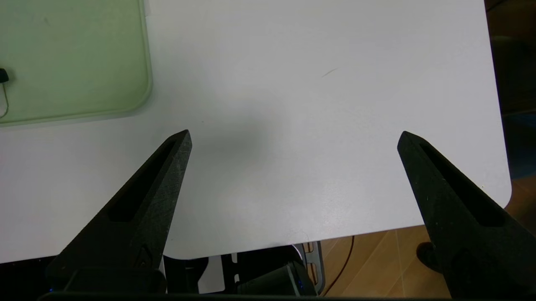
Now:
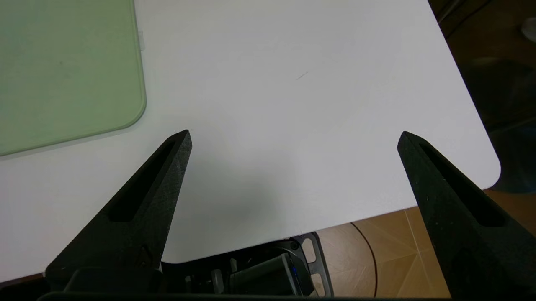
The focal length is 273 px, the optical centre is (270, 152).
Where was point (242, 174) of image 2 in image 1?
[255, 176]
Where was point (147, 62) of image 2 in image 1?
[153, 32]
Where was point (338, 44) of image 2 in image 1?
[375, 38]
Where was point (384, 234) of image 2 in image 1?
hidden
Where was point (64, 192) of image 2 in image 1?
[60, 177]
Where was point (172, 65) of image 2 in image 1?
[183, 41]
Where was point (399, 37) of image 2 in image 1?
[442, 38]
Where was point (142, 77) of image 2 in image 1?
[148, 52]
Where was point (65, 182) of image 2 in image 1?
[60, 166]
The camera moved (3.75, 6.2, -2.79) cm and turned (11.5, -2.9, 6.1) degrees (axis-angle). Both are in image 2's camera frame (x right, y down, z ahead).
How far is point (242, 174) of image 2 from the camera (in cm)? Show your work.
Same point in image 1: (255, 176)
Lens distortion: small
Corrected for the turn = (255, 176) rotated by (-11.5, 2.9, -6.1) degrees = (274, 234)
Parallax in y = 234 − 174 = 60 px
Pixels from centre = 234 − 152 = 82 px
Depth = (focal length × move down − pixels from centre × move ahead) ÷ parallax = (273 × 6.2 − 82 × (-2.79)) ÷ 60 = (1692.6 − (-228.78)) ÷ 60 = 1921.38 ÷ 60 = 32.0 cm
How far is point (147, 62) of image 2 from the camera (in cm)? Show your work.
Same point in image 1: (153, 32)
Lens distortion: small
Corrected for the turn = (153, 32) rotated by (-11.5, 2.9, -6.1) degrees = (167, 106)
Parallax in y = 106 − 62 = 44 px
Pixels from centre = 106 − 152 = -46 px
Depth = (focal length × move down − pixels from centre × move ahead) ÷ parallax = (273 × 6.2 − (-46) × (-2.79)) ÷ 44 = (1692.6 − 128.34) ÷ 44 = 1564.26 ÷ 44 = 35.6 cm
